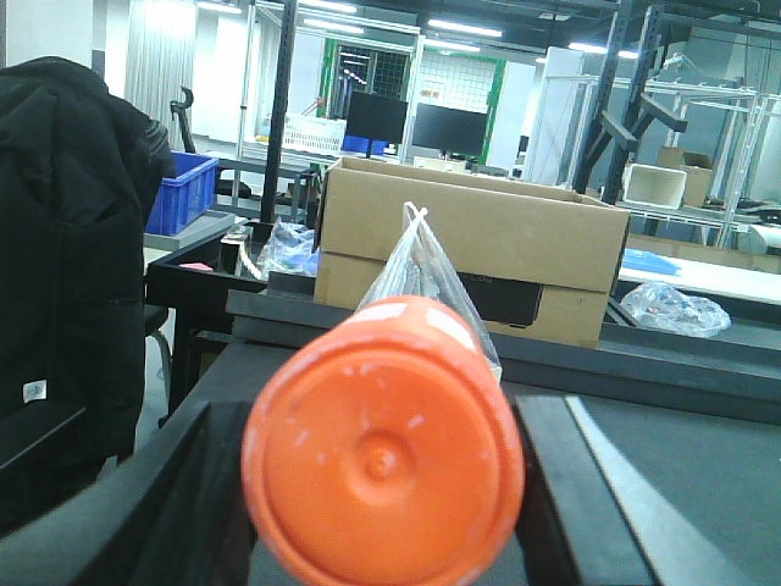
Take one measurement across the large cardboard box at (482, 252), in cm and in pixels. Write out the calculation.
True size: about 45.5 cm
Edges: (320, 226), (616, 274)
Size in the image = sqrt((616 - 320)^2 + (274 - 226)^2) = 300 px
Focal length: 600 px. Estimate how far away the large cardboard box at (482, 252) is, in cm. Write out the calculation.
Depth = focal length * true size / size in the image = 600 * 45.5 / 300 = 91.0 cm
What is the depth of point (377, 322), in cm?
10.3
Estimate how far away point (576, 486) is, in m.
0.08
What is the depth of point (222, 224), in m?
1.67
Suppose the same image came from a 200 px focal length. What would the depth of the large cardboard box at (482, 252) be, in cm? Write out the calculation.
Depth = focal length * true size / size in the image = 200 * 45.5 / 300 = 30.3 cm
